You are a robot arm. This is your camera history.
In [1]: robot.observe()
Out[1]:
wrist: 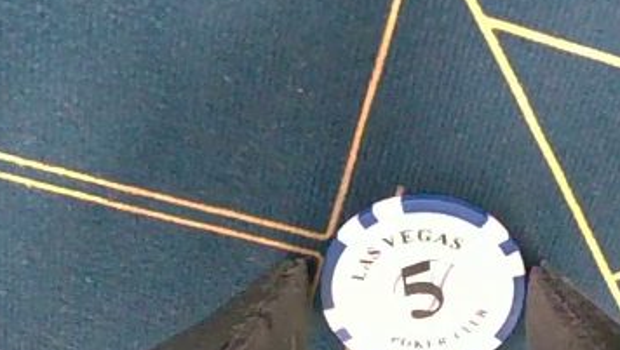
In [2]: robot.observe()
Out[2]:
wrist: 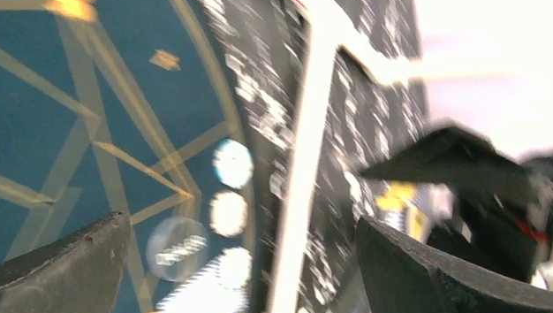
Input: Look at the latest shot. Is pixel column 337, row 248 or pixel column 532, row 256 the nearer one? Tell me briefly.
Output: Looks like pixel column 532, row 256.
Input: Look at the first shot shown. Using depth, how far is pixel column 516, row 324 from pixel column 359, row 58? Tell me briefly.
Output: It's about 6.3 centimetres.
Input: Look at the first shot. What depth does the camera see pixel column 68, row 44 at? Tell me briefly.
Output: That's 13.6 centimetres.
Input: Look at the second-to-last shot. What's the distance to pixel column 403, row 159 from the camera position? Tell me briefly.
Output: I'd estimate 13.6 centimetres.
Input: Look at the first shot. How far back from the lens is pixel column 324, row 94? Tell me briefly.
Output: Its depth is about 13.3 centimetres.
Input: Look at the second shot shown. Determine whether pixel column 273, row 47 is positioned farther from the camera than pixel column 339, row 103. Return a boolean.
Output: False
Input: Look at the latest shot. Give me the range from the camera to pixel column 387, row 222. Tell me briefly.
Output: Roughly 27.1 centimetres from the viewpoint.
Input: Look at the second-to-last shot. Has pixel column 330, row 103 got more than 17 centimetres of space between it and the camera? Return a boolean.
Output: False
